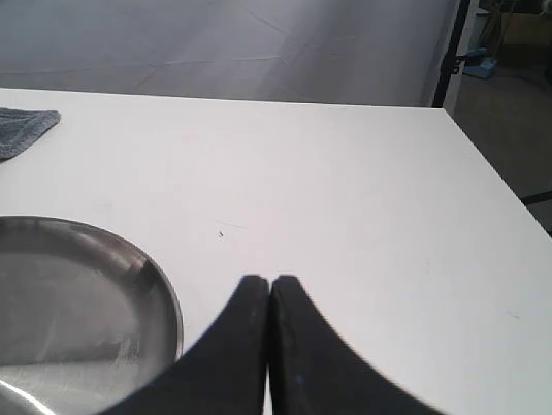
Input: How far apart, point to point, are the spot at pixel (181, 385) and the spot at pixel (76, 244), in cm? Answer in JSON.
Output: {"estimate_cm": 34.7}
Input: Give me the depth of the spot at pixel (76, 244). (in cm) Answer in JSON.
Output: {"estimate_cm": 38.7}
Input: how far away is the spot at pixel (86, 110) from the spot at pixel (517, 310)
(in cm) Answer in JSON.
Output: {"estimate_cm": 50.9}
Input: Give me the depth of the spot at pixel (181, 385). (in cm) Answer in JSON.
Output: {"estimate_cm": 6.9}
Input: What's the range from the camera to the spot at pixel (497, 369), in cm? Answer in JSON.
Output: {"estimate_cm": 34.2}
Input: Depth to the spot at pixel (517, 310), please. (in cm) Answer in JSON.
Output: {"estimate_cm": 39.0}
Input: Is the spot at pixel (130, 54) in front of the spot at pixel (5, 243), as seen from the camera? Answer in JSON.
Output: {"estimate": false}
